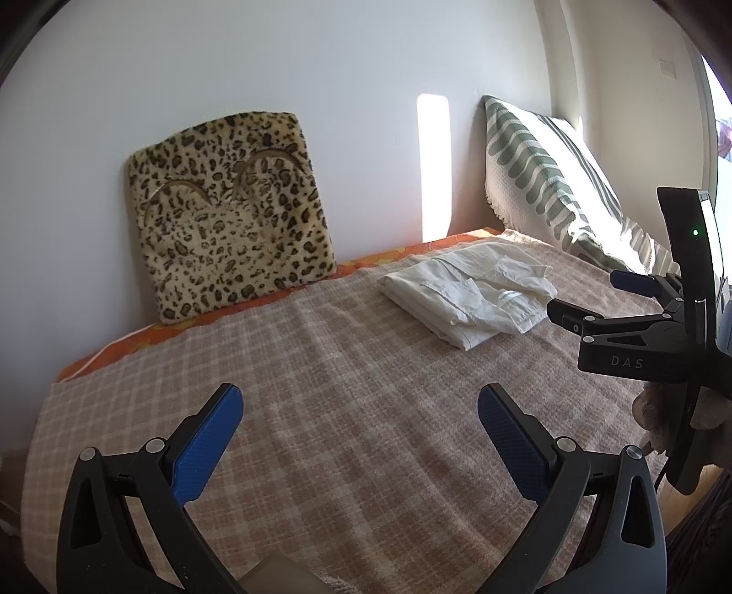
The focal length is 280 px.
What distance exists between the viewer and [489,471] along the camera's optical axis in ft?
0.624

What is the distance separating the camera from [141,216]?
1.257ft

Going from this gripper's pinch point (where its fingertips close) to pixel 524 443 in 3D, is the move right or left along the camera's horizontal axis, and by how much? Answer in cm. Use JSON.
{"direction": "right", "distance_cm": 4.9}

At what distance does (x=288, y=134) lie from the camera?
1.439 feet

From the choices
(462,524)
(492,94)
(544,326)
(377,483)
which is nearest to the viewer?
(462,524)

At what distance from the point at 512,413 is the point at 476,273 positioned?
1.236 ft

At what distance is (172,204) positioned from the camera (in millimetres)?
408

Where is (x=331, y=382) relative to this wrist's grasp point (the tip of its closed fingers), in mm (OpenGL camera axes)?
(-32, -51, -169)

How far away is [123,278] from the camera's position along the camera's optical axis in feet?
1.472

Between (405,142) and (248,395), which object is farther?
(405,142)

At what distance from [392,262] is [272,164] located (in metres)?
0.298

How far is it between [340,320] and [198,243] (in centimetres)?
30.0

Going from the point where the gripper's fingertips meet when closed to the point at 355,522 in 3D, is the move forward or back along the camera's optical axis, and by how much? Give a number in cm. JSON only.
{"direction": "forward", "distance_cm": 3.7}

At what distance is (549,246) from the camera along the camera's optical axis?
55.8cm

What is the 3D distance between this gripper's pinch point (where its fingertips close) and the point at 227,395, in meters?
0.063

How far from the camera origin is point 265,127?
1.368ft

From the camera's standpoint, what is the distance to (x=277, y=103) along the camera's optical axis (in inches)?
17.49

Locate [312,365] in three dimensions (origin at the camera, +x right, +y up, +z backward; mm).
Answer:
(-58, -73, -326)

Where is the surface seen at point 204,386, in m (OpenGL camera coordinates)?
(-0.197, -0.104, -0.305)

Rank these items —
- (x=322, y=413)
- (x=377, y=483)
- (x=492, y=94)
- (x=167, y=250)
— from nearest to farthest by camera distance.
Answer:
(x=377, y=483)
(x=322, y=413)
(x=167, y=250)
(x=492, y=94)

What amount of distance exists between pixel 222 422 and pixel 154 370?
1.211 feet

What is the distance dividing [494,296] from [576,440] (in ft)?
0.744

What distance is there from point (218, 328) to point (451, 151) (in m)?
0.722

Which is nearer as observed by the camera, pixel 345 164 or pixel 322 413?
pixel 322 413

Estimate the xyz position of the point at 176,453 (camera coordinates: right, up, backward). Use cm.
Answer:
(-5.1, -4.2, -5.7)

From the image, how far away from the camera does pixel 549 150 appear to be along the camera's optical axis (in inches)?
23.87

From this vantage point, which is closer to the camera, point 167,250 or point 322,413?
point 322,413
